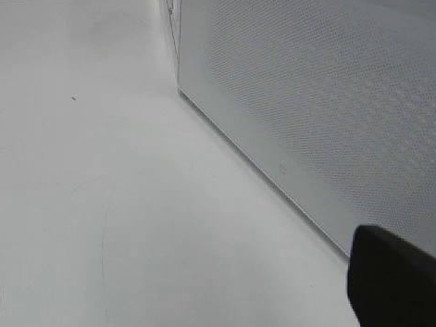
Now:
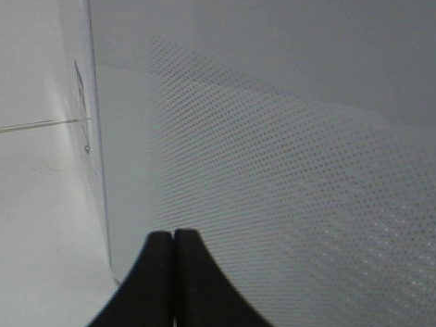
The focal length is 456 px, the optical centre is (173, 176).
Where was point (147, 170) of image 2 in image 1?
[206, 9]
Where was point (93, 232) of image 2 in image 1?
[169, 66]
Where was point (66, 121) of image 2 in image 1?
out of view
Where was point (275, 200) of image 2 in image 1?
[265, 21]
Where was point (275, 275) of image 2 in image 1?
[262, 67]
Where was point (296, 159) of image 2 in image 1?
out of view
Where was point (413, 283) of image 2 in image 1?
[313, 58]
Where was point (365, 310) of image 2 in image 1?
[296, 79]
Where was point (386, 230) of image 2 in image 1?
[305, 31]
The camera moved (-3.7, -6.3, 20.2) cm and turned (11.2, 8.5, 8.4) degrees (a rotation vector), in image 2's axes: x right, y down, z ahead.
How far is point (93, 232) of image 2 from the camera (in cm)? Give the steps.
Same point in image 1: (169, 66)
Lens distortion: small
With the camera's turn undone = (169, 66) rotated by (-11.2, -8.5, -8.4) degrees = (92, 163)
Shift in y = 163 - 232 = -69 px
Pixels from centre = 163 - 176 = -13 px
Depth = (focal length * move down - pixels from centre * move ahead) / shift = (456 * (-6.3) - (-13) * 20.2) / (-69) = (-2872.8 - (-262.6)) / (-69) = -2610.2 / (-69) = 37.8 cm
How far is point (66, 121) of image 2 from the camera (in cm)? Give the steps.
Same point in image 1: out of view, so can't triangulate
Depth ≈ 52.5 cm
